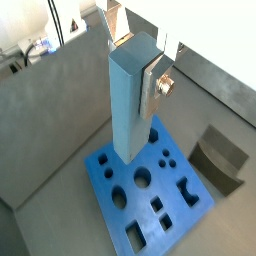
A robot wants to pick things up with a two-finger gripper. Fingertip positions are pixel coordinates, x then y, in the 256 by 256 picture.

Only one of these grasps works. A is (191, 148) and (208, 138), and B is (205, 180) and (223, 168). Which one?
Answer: B

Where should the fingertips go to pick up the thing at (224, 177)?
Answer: [[208, 181], [226, 170]]

